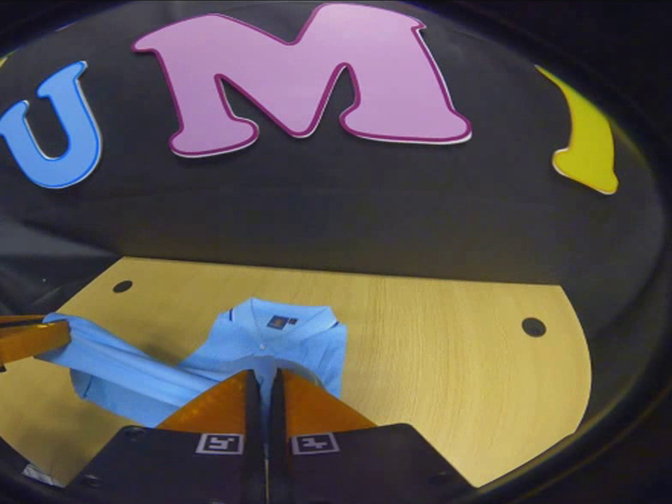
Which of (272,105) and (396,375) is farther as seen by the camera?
(396,375)

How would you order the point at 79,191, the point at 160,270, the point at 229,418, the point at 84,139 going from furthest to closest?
the point at 160,270 → the point at 79,191 → the point at 84,139 → the point at 229,418

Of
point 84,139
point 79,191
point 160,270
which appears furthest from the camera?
point 160,270

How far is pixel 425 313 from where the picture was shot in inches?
18.24

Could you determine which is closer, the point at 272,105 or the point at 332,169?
the point at 272,105

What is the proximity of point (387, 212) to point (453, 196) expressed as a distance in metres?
0.12

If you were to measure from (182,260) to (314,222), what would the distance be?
1.311 ft

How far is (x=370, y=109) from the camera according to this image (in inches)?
10.14

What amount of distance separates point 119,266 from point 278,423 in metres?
0.80

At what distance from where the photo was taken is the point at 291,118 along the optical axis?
0.902 feet

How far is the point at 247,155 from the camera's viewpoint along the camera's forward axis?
1.072 feet

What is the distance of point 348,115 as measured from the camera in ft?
0.88

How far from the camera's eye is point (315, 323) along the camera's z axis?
42.7 centimetres

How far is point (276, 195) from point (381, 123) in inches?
8.29

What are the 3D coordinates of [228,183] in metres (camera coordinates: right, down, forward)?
(-0.161, -0.126, 0.371)

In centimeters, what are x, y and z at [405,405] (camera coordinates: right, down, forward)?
(11.8, 23.3, 29.2)

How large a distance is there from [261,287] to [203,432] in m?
0.48

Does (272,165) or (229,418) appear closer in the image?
(229,418)

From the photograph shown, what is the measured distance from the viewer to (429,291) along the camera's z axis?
1.708 ft

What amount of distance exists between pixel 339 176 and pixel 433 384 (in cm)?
36.9

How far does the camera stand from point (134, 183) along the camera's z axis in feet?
1.15

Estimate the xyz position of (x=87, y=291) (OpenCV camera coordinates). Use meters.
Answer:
(-0.699, 0.109, 0.476)

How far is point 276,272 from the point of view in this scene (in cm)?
57.5
